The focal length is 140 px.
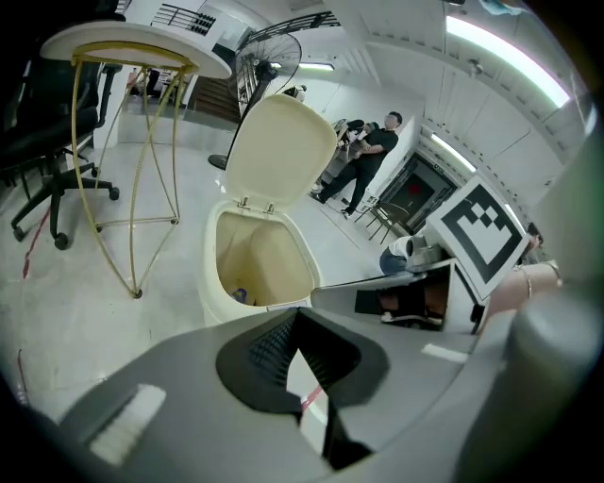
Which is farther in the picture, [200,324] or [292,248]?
[200,324]

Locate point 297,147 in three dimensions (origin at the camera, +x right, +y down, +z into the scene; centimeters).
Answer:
(-0.4, -18.1, 25.1)

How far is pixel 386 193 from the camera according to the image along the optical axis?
4.738 m

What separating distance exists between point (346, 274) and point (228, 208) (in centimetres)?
102.3

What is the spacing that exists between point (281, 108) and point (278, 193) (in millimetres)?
171

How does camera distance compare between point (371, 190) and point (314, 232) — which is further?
point (371, 190)

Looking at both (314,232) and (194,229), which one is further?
(314,232)

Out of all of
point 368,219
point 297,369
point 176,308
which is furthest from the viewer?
point 368,219

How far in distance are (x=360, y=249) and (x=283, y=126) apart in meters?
1.618

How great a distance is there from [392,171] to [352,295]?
4601 mm

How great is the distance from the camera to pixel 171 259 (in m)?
0.469

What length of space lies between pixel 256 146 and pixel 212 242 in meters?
0.189

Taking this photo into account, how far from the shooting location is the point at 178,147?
109.6 centimetres

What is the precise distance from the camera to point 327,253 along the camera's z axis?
3.818ft

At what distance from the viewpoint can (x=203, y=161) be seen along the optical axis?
1.156 m

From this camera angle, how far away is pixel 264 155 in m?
0.247

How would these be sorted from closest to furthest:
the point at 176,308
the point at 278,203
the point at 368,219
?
the point at 278,203 → the point at 176,308 → the point at 368,219

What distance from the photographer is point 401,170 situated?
4.146 meters

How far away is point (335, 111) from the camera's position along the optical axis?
102.12 inches

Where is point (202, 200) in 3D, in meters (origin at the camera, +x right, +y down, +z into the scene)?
(-0.633, -0.255, 0.807)

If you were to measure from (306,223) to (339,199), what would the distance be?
6.193 feet

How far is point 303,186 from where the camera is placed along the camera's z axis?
1.019ft

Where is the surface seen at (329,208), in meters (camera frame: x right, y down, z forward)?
(0.456, -0.461, 2.093)
